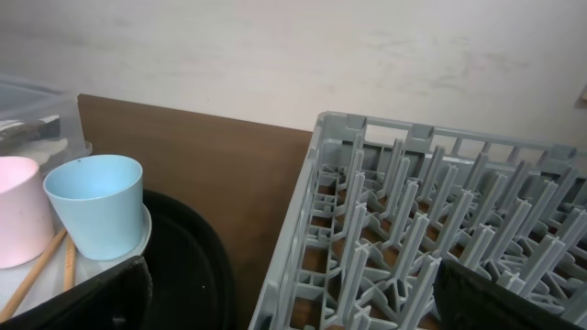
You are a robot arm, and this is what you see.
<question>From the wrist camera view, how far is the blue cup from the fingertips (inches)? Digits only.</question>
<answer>11.1</answer>
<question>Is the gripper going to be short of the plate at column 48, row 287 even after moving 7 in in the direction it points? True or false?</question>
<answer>False</answer>
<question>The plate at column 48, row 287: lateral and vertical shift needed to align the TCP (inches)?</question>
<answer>left by 8.6, then down by 5.5</answer>
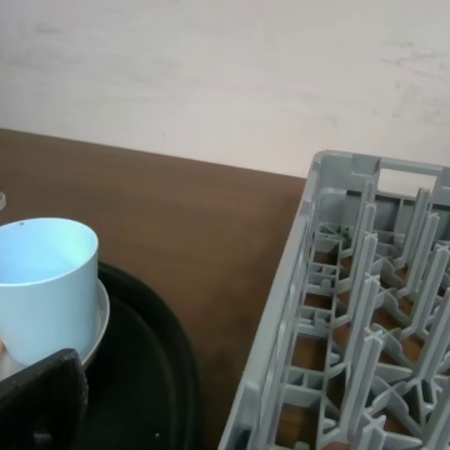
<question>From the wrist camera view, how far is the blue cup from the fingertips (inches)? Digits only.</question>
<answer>11.0</answer>
